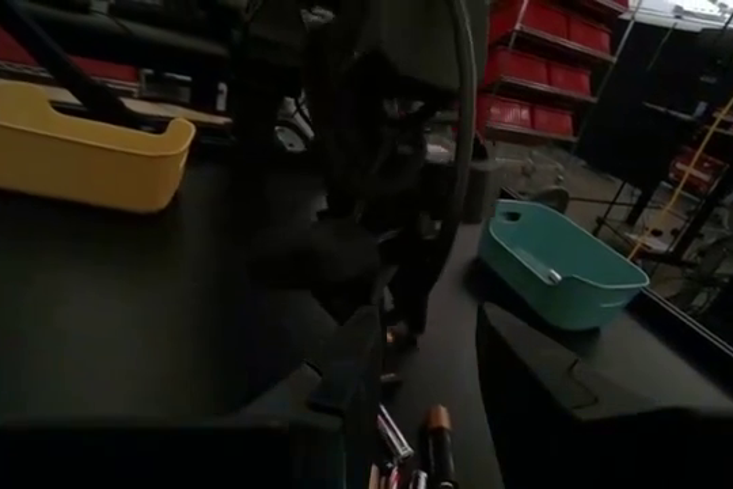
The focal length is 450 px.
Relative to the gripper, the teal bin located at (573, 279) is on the right.
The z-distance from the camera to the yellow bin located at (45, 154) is 32 cm.
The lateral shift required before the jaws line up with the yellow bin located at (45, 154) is 25 cm to the left.
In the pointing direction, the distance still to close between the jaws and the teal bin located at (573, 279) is 24 cm.
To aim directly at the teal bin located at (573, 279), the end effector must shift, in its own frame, down.
